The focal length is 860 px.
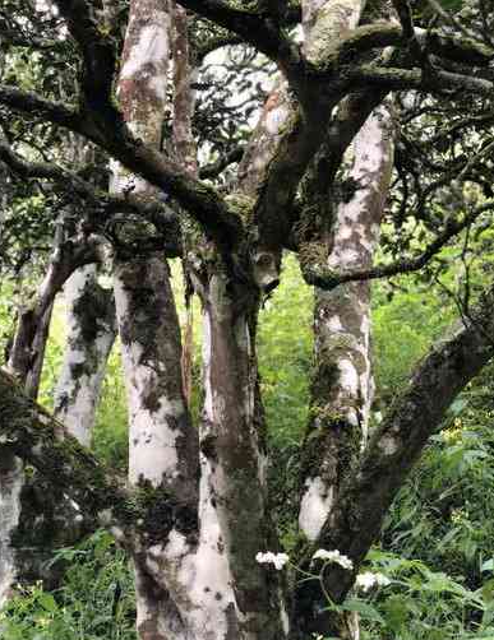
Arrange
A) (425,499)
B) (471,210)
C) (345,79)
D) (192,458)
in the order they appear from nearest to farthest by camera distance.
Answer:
1. (471,210)
2. (345,79)
3. (192,458)
4. (425,499)

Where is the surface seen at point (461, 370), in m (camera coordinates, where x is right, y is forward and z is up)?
(0.68, 2.73, -0.16)

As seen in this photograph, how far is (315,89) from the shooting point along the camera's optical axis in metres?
2.28

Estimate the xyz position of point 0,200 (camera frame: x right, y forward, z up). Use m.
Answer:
(-1.32, 4.64, 0.64)

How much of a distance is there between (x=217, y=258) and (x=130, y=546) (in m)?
1.24

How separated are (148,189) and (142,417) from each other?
0.97 metres

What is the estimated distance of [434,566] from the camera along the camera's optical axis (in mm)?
4893

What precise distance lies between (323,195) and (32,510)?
309cm

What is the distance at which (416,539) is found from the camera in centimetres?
470

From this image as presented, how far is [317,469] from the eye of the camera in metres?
3.33

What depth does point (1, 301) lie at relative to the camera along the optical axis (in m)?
9.99

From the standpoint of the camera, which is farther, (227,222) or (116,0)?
(116,0)

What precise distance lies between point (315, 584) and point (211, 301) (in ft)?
3.45

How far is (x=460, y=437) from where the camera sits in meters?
4.17

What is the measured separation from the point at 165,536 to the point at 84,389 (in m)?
2.94

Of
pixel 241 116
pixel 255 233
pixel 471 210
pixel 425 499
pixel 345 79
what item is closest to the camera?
pixel 471 210

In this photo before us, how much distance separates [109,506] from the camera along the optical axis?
315 cm

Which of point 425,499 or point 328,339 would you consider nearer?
point 328,339

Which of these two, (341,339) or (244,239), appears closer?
(244,239)

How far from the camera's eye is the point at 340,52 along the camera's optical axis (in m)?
2.24

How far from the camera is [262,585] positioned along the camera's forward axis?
2.67 m

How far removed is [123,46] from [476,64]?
2440mm

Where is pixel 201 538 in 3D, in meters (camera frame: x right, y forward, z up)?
(-0.16, 3.08, -0.77)
